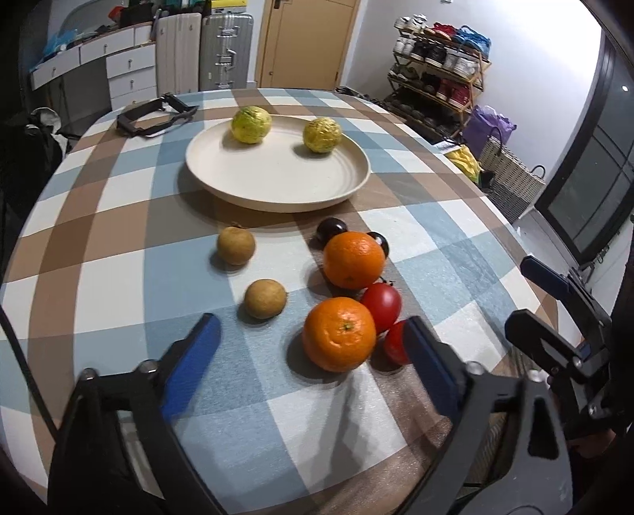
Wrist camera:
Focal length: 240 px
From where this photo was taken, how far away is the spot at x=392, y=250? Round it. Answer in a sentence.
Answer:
The camera is 25 cm from the spot at x=392, y=250.
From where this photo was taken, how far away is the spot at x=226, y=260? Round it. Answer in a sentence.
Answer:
The camera is 19 cm from the spot at x=226, y=260.
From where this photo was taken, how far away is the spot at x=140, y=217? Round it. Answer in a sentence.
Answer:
The camera is 21 cm from the spot at x=140, y=217.
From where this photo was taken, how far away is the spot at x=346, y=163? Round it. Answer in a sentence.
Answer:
The camera is 33 cm from the spot at x=346, y=163.
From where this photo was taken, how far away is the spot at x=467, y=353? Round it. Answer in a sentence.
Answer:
The camera is 18 cm from the spot at x=467, y=353.
